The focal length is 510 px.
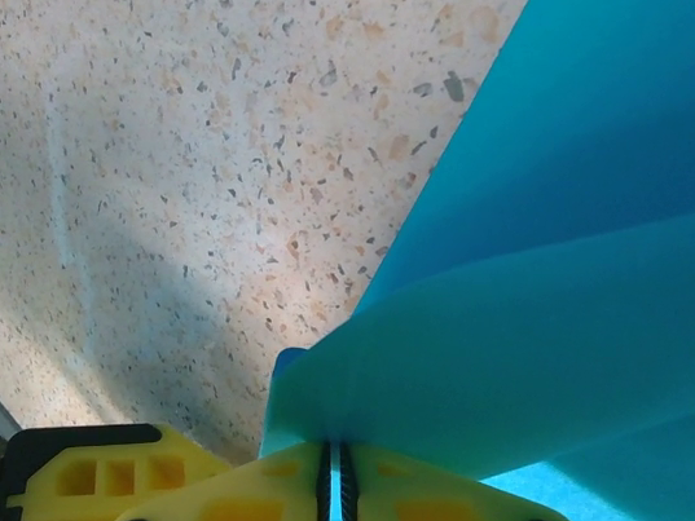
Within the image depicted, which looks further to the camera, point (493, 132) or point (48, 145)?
point (48, 145)

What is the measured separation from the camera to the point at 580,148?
0.265ft

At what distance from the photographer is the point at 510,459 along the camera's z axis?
0.10 metres

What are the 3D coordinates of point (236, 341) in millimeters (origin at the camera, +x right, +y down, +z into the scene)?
(-32, 24, 145)

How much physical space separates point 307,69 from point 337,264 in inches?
1.65

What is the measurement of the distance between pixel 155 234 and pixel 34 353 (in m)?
0.16

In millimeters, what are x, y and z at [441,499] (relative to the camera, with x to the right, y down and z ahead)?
(13, 33, 68)

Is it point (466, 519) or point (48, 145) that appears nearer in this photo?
point (466, 519)

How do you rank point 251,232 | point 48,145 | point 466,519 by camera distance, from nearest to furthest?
point 466,519
point 251,232
point 48,145

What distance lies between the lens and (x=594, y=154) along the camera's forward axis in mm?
80

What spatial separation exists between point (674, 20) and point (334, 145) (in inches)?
2.35

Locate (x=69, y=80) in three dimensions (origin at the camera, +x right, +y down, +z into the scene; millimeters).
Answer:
(-92, -60, 165)

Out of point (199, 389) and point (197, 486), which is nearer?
point (197, 486)

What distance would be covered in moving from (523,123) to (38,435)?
0.15 metres

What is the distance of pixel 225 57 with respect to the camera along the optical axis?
0.12 metres

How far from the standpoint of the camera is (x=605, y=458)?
0.09 m

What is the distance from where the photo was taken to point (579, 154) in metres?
0.08

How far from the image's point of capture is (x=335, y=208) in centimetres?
11.1

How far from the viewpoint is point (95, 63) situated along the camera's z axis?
6.02 inches

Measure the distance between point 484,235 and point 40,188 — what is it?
183 mm

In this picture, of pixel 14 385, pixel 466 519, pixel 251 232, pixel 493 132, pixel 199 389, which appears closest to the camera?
pixel 466 519

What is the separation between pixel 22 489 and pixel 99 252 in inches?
3.38

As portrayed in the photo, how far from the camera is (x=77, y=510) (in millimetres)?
124
